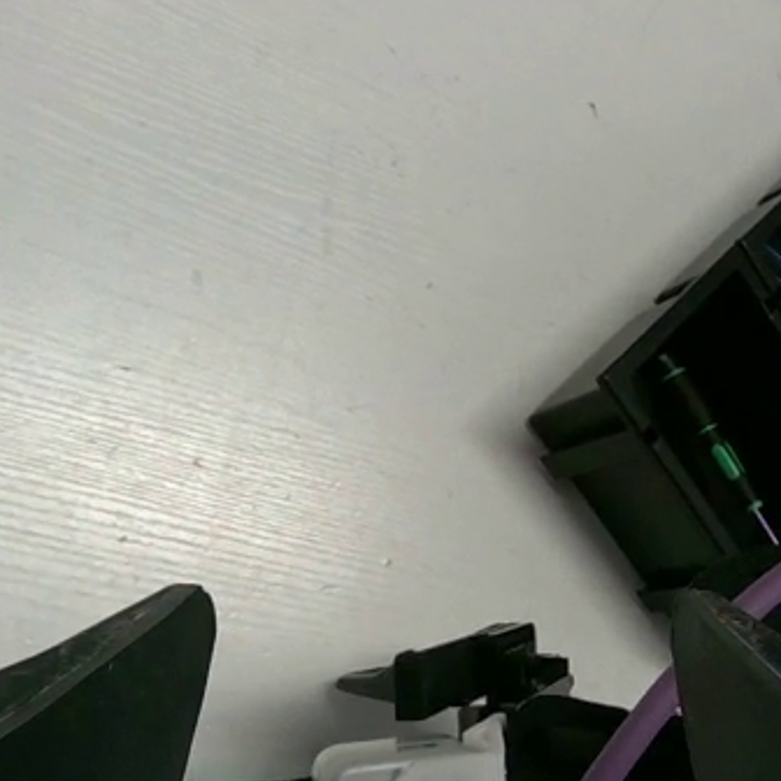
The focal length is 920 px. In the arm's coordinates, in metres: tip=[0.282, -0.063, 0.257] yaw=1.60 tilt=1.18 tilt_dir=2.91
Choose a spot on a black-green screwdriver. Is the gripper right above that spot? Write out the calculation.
Black-green screwdriver: at (677, 377)
Where the gripper would land: (128, 666)
Offset right in the image ≈ 0.262 m
Offset up in the image ≈ 0.159 m
Image right, in the arm's axes = (cos(yaw), sin(yaw)) = (cos(1.60), sin(1.60)) = (-0.029, 1.000)
Image up, in the arm's axes = (-sin(yaw), cos(yaw)) = (-1.000, -0.029)
Move = offset right × image right + offset up × image up = 0.262 × (-0.029, 1.000) + 0.159 × (-1.000, -0.029) = (-0.167, 0.257) m
Goal = tip + move = (0.282, -0.063) + (-0.167, 0.257) = (0.115, 0.194) m
Length of the move = √((-0.167)² + 0.257²) = 0.306 m
Lined up (within 0.02 m)? 0.306 ≥ 0.02, so no
